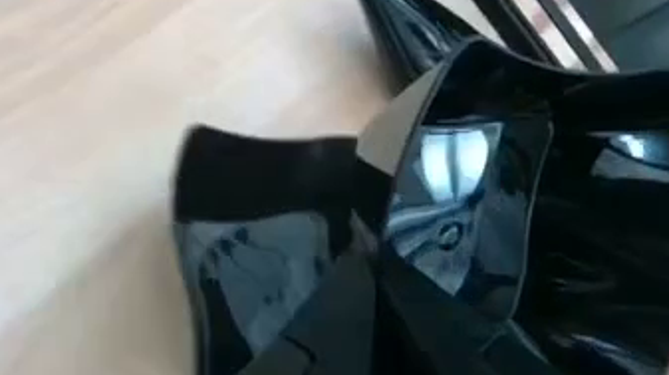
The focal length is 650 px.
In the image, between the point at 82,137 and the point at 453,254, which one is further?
the point at 82,137

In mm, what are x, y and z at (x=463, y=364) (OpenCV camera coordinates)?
(14, 19, 69)

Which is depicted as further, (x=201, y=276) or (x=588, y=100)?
(x=201, y=276)

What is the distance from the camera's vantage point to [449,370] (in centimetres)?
6.8

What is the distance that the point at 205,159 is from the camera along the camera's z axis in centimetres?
20.6

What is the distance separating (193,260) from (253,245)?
0.018 metres

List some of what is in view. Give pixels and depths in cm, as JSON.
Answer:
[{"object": "square plate", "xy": [578, 241], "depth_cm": 15.3}]

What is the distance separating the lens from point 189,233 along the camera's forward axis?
0.634 feet

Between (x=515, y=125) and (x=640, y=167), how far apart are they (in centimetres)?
3.0

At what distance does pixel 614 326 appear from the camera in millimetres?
149

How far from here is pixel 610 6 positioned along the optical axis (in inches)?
79.12

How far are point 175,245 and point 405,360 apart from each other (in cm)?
12.8

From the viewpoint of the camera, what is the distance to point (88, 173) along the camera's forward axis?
19.1cm

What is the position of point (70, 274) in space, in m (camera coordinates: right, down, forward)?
(-0.075, 0.025, 0.180)

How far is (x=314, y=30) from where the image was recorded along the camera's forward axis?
26.0 cm

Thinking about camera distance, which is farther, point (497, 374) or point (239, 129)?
point (239, 129)

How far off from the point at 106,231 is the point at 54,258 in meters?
0.017

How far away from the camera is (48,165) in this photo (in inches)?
7.28
